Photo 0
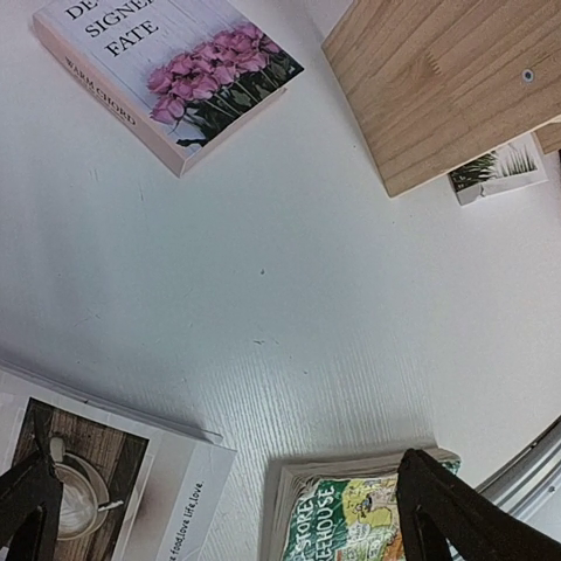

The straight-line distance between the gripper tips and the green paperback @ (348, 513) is 299 mm.
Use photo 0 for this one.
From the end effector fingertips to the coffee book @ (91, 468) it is 215 mm.
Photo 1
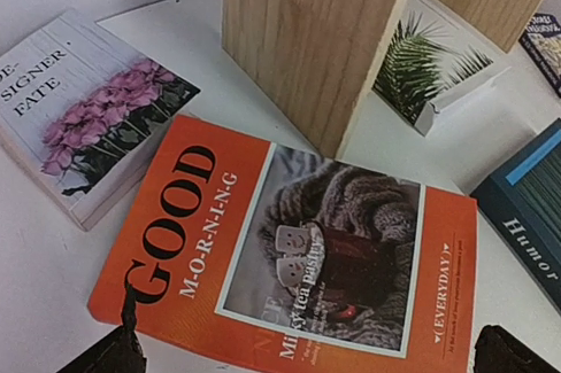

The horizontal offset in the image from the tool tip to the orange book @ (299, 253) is 10 mm to the left.
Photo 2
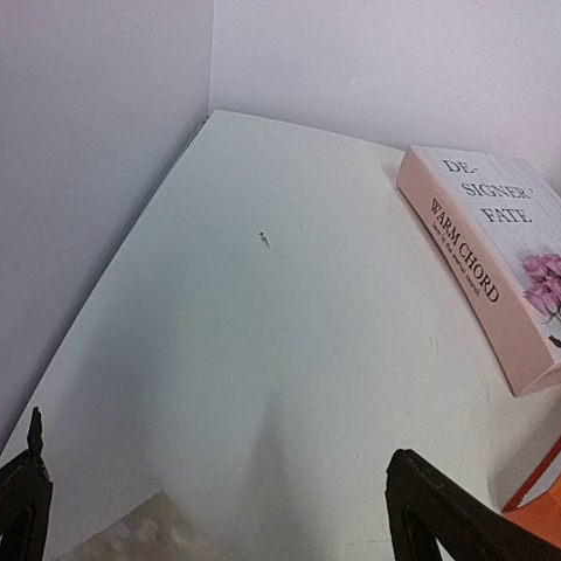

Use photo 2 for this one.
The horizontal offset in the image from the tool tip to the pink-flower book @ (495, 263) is 181 mm to the right.
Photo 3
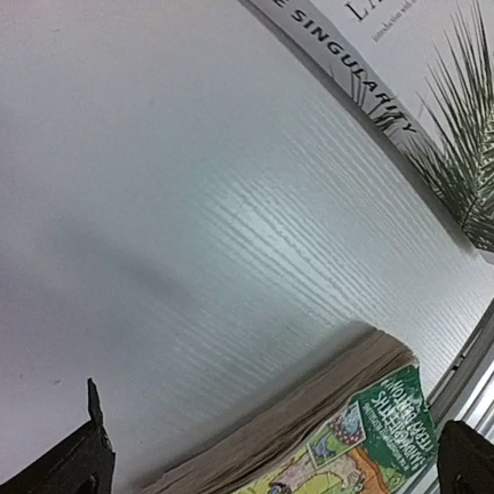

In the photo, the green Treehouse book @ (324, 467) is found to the right of the gripper.
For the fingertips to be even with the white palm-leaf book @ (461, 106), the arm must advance 152 mm.
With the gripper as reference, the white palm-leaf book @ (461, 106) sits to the right.
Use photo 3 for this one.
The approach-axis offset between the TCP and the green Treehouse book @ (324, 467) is 77 mm.
